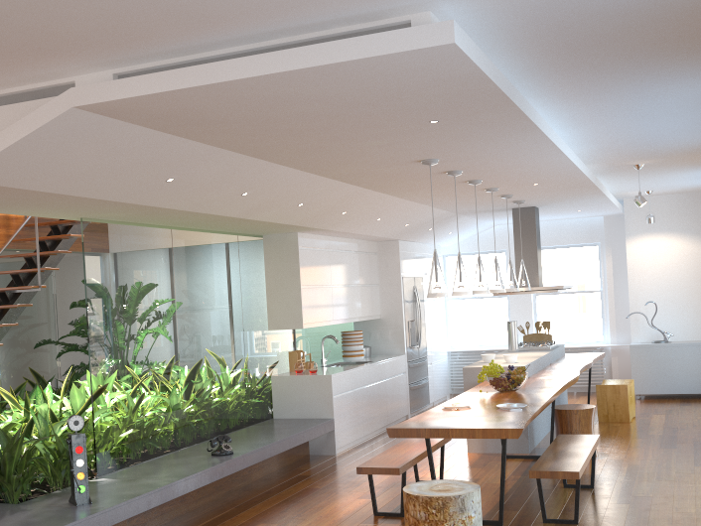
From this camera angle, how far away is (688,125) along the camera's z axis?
21.9ft

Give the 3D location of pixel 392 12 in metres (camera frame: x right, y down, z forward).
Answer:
(0.17, -1.00, 3.59)

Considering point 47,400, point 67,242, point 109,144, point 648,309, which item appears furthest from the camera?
point 648,309

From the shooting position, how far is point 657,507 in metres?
6.07

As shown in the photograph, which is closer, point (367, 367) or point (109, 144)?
point (109, 144)

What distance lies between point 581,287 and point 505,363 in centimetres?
477

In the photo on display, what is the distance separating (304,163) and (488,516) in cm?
277

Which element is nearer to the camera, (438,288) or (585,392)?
(438,288)

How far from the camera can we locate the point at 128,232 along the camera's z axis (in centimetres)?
688

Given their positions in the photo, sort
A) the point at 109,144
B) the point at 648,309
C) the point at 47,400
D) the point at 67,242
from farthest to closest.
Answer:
1. the point at 648,309
2. the point at 67,242
3. the point at 47,400
4. the point at 109,144

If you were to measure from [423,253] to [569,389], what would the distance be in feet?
10.0

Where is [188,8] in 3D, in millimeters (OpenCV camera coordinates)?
(-618, -966, 3377)

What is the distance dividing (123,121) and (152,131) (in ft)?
0.92

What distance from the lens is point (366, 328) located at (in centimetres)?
1132

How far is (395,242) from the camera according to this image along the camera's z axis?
36.8 feet

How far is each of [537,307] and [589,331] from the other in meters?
0.83

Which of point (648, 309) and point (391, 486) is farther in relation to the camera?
point (648, 309)

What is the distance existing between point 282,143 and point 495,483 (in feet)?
11.3

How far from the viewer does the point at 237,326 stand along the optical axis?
8.46 metres

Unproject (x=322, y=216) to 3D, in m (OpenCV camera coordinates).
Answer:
(-0.26, -0.43, 8.22)

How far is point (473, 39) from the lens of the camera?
4047 millimetres

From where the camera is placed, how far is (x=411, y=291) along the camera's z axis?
37.7ft

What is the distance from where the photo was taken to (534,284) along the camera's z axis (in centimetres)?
1051
